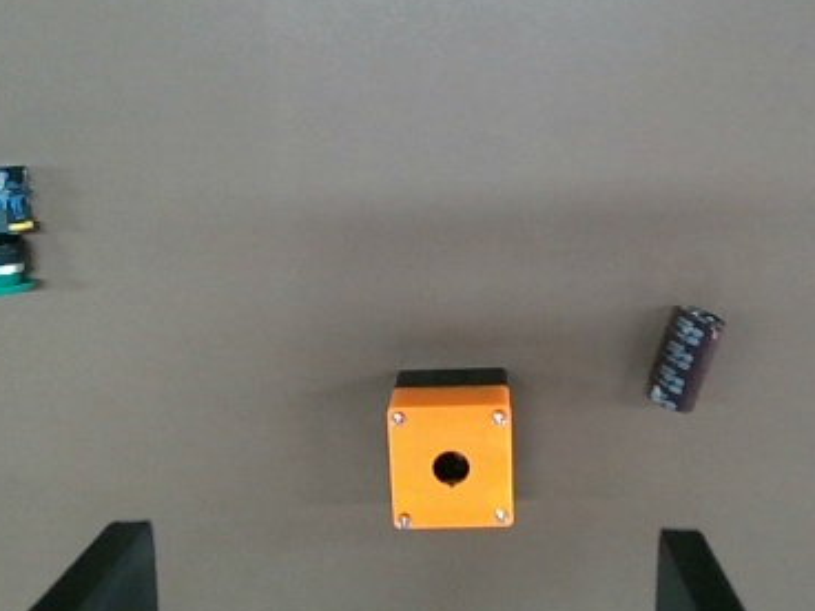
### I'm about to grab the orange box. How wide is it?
0.071 m.

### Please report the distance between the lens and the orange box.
0.499 m.

